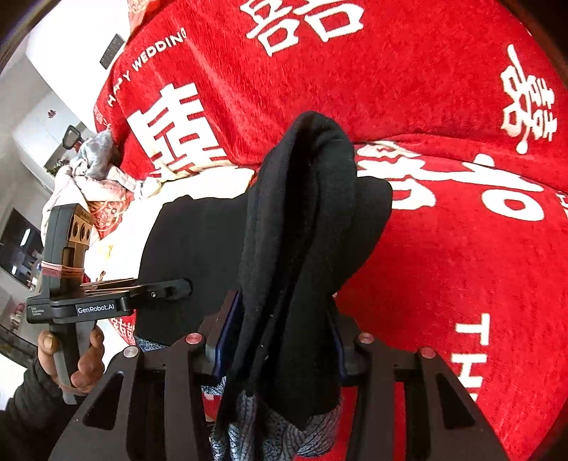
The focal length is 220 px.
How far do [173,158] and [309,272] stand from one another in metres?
0.66

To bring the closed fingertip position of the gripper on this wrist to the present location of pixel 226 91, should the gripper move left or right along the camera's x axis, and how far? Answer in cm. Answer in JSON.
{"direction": "left", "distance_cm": 11.9}

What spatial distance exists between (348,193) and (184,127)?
0.57m

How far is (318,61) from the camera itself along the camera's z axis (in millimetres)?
270

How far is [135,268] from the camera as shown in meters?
0.46

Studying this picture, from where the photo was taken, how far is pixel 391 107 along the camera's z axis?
277mm

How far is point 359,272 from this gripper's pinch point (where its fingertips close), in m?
0.13

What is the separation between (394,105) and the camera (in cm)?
27.1

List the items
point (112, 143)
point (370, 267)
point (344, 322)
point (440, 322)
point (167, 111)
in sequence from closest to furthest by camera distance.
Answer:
point (344, 322), point (440, 322), point (370, 267), point (167, 111), point (112, 143)

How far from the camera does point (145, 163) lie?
62.2 cm

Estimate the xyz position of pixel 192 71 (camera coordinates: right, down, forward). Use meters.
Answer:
(-0.209, -0.407, 0.377)

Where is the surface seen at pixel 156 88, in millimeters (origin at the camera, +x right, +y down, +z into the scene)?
(-342, -423, 426)

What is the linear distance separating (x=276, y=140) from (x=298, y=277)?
41.5cm

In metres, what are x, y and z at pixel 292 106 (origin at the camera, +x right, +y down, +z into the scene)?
(0.024, -0.249, 0.352)

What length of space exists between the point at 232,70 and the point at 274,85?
0.11m

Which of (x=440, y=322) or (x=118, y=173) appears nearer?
(x=440, y=322)

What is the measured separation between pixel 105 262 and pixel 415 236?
79.5 centimetres

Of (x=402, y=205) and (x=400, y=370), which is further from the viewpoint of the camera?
(x=402, y=205)

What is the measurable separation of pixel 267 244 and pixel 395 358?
0.217ft

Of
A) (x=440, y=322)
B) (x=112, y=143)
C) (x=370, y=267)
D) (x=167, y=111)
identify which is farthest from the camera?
(x=112, y=143)

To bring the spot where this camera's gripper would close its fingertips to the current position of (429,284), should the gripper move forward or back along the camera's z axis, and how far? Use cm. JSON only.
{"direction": "forward", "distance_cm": 4.9}

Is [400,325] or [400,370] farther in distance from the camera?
[400,325]

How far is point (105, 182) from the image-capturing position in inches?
24.11

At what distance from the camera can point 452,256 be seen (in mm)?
180

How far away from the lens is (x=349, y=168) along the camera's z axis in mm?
90

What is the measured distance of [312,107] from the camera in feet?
1.11

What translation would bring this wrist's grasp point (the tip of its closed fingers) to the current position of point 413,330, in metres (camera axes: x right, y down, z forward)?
(0.124, 0.047, 0.034)
